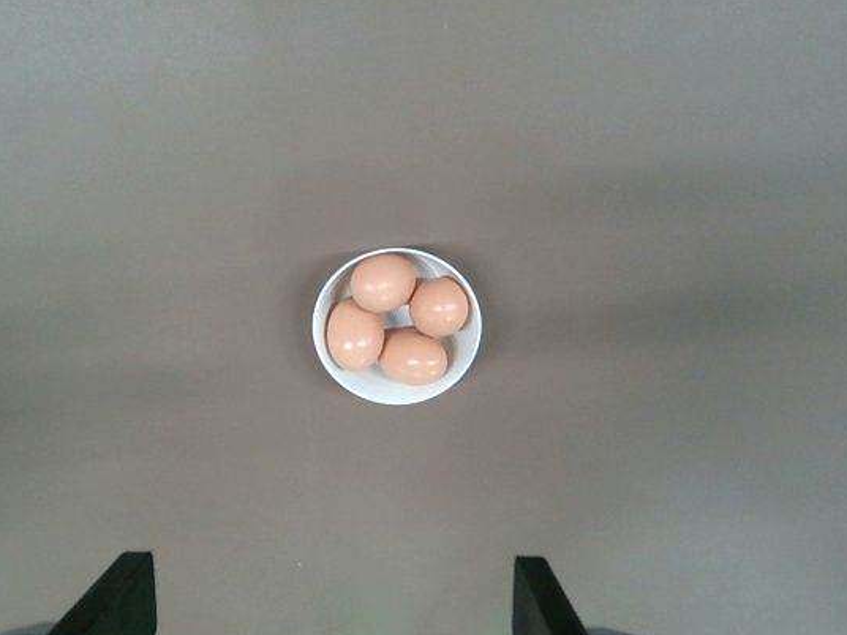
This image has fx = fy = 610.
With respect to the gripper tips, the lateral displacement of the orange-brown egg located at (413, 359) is 4 cm right.
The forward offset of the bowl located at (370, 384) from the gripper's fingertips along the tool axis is 30 cm.
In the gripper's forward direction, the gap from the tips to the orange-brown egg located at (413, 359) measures 28 cm.
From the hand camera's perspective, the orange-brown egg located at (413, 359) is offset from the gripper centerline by 2 cm up.
